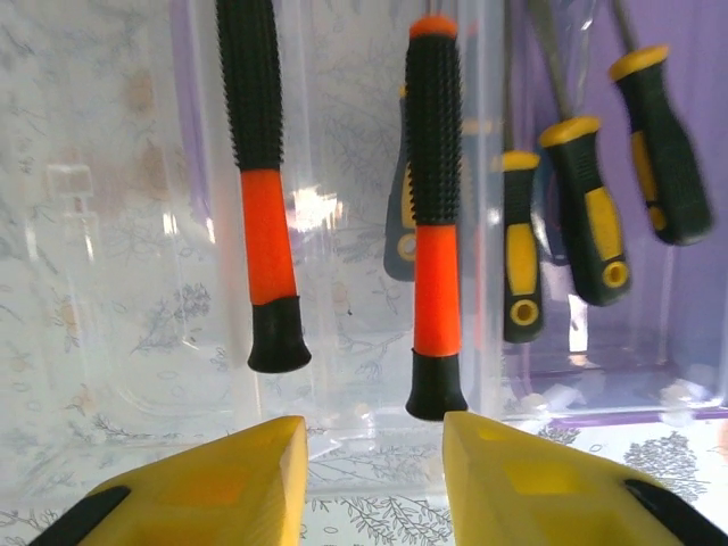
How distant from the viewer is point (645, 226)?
0.733 ft

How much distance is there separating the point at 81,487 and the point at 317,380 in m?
0.151

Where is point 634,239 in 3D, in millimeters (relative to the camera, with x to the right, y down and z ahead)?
(136, -17, 225)

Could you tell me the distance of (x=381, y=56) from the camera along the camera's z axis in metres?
0.210

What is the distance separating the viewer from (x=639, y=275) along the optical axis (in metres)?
0.229

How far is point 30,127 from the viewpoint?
21.4 centimetres

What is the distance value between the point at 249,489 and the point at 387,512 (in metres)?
0.220

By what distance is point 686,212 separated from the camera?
5.17 inches

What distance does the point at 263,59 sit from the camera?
0.326ft

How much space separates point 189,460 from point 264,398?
0.573 feet

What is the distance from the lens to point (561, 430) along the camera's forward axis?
246 mm

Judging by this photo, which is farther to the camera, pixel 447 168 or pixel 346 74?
pixel 346 74

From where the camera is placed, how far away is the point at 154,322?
232mm

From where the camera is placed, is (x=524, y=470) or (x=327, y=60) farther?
(x=327, y=60)

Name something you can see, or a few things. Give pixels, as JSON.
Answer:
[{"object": "clear plastic lid", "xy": [114, 284]}]

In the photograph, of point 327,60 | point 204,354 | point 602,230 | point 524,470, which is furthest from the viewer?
point 204,354

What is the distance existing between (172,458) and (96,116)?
20.3cm

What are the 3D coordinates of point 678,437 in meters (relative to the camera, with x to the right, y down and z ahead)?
(0.176, 0.093, 0.248)
